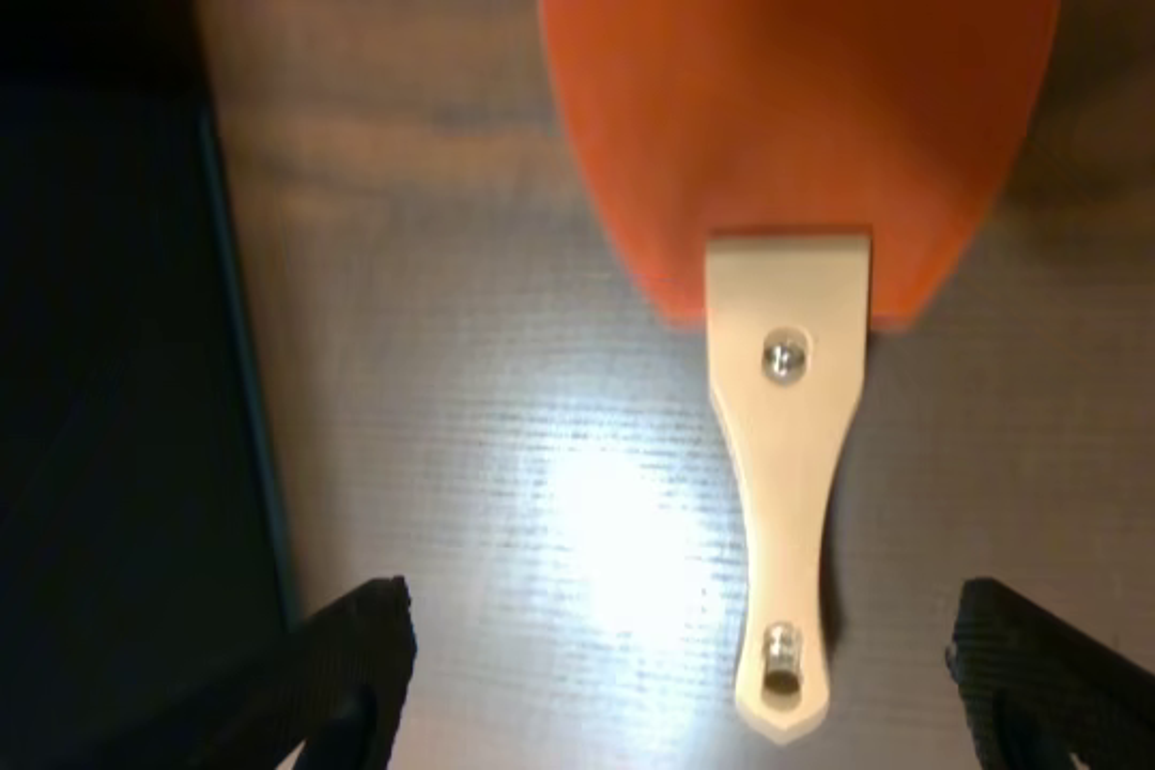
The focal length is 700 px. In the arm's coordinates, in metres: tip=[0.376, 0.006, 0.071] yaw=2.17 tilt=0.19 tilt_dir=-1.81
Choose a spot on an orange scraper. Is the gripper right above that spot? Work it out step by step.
Orange scraper: pixel (796, 129)
Going straight down, the gripper lands at: (721, 427)
Offset right in the image ≈ 0.014 m
Offset up in the image ≈ 0.069 m
Image right, in the arm's axes = (cos(yaw), sin(yaw)) = (cos(2.17), sin(2.17)) = (-0.564, 0.826)
Image up, in the arm's axes = (-sin(yaw), cos(yaw)) = (-0.826, -0.564)
Move = offset right · image right + offset up · image up = 0.014 · (-0.564, 0.826) + 0.069 · (-0.826, -0.564) = (-0.065, -0.027) m
New position = tip + move = (0.376, 0.006) + (-0.065, -0.027) = (0.311, -0.021) m
Length of the move = √((-0.065)² + (-0.027)²) = 0.070 m
Lined up (within 0.02 m)? 0.070 ≥ 0.02, so no
